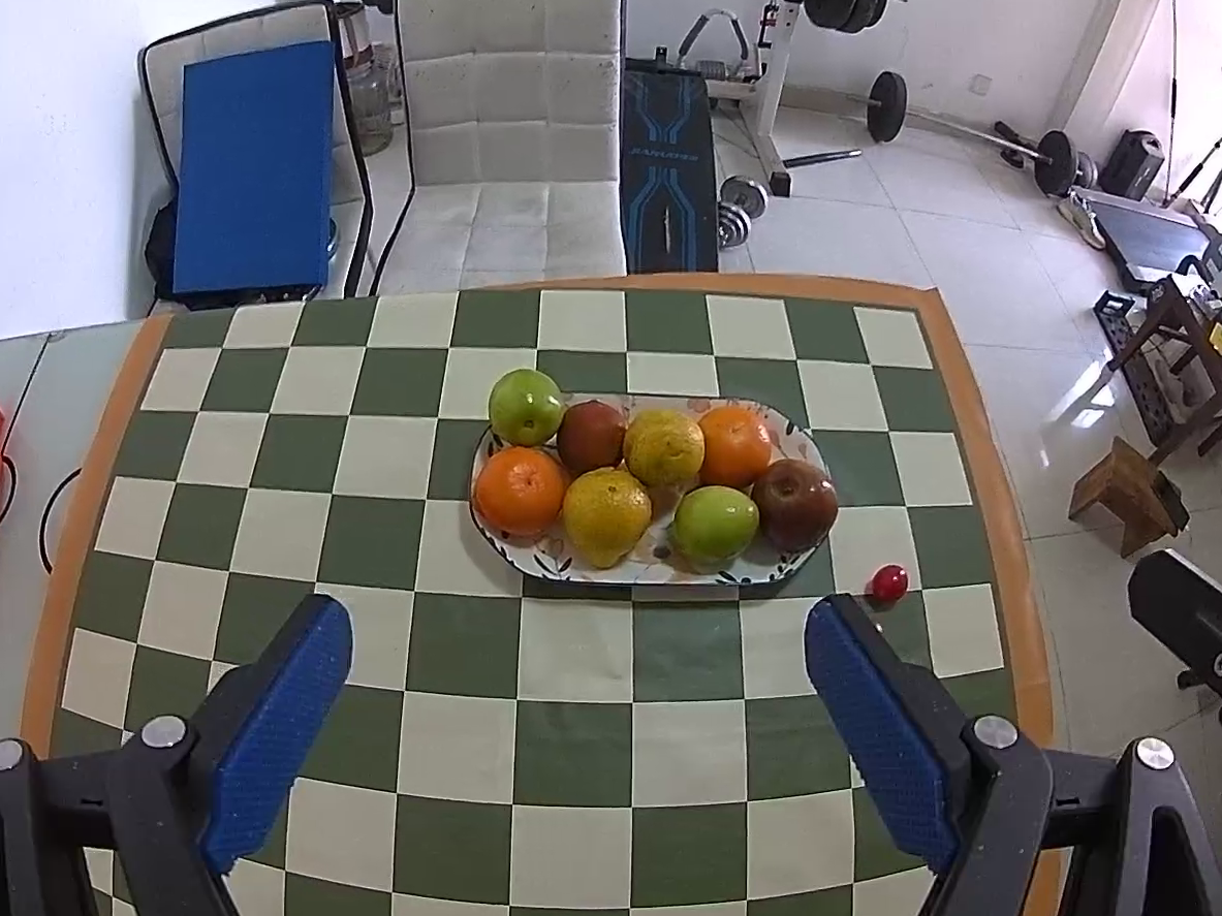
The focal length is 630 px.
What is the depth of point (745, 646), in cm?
43.1
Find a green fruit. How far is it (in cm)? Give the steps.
Position in the image: (527, 408)
Opposite edges: (526, 369), (526, 445)
Apparent size = 445 − 369 = 76 px
True size ≈ 5.6 cm
Depth = focal length × true size / apparent size = 630 × 5.6 / 76 = 46.4 cm
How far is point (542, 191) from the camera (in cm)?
115.6
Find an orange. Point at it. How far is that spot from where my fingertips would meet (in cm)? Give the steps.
Where the fingertips would meet: pixel (573, 587), depth ≈ 13.1 cm
Orange: pixel (521, 483), depth ≈ 43.4 cm
Ahead = object depth − fingertip depth = 43.4 − 13.1 = 30.3 cm
Right of the fingertips ≈ -3.7 cm
Down from the fingertips ≈ 0.8 cm
Total distance = √(ahead² + right² + down²) = √(30.3² + (-3.7)² + 0.8²) = 30.5 cm
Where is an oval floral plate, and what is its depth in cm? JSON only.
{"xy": [544, 558], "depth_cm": 45.2}
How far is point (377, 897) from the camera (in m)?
0.327
